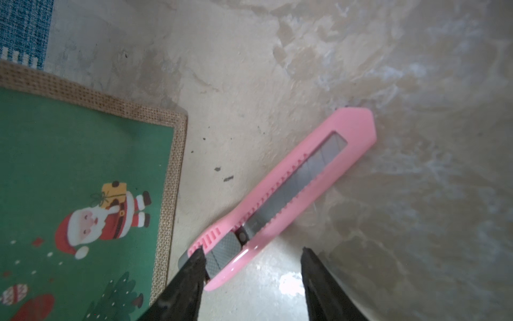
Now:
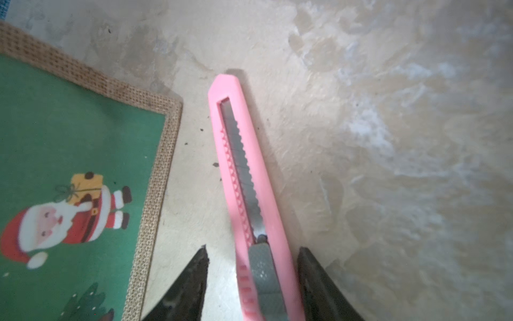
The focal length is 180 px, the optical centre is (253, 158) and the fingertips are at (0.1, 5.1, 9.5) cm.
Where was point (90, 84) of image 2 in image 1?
[111, 109]
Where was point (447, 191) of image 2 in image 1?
[420, 187]
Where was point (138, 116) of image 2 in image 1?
[151, 131]
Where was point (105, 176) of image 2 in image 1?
[128, 184]
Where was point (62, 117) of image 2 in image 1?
[92, 139]
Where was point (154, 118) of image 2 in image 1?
[164, 131]
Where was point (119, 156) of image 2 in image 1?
[138, 166]
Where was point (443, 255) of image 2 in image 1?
[417, 247]
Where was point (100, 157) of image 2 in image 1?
[123, 168]
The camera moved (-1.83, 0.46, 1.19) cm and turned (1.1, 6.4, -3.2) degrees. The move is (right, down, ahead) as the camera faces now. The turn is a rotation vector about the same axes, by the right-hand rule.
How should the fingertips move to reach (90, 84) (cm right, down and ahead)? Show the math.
Match in image 1: (111, 109)
Lens distortion: small
Corrected for the turn = (111, 109) rotated by (-1.1, -6.4, 3.2) degrees = (79, 99)
Parallax in y = 99 − 84 = 15 px
Pixels from centre = 99 − 158 = -59 px
Depth = (focal length × move down − pixels from centre × move ahead) ÷ parallax = (180 × 0.46 − (-59) × 1.19) ÷ 15 = (82.8 − (-70.21)) ÷ 15 = 153.01 ÷ 15 = 10.2 cm
Right of the camera ≈ -9.2 cm
Down from the camera ≈ -3.9 cm
From the fingertips = (right, down, depth) − fingertips = (-9.2, -3.9, 10.2) − (0.1, 5.1, 9.5) = (-9.3, -9.0, 0.7) cm
If I closed now, would that point be between the fingertips? no
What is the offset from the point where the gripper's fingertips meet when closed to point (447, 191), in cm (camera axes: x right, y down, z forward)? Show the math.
Match in image 1: (420, 187)
Lens distortion: small
Corrected for the turn = (420, 187) rotated by (-1.1, -6.4, 3.2) degrees = (385, 196)
Parallax in x = 385 − 447 = -62 px
Pixels from centre = 385 − 253 = 132 px
Depth = (focal length × move right − pixels from centre × move ahead) ÷ parallax = (180 × (-1.83) − 132 × 1.19) ÷ (-62) = (-329.4 − 157.08) ÷ (-62) = -486.48 ÷ (-62) = 7.8 cm
Right of the camera = (x − centre x) × depth ÷ focal length = (447 − 253) × 7.8 ÷ 180 = 8.4 cm
Down from the camera = (y − centre y) × depth ÷ focal length = (191 − 158) × 7.8 ÷ 180 = 1.4 cm
From the fingertips = (right, down, depth) − fingertips = (8.4, 1.4, 7.8) − (0.1, 5.1, 9.5) = (8.3, -3.7, -1.7) cm
If I closed now, would that point be between the fingertips? no
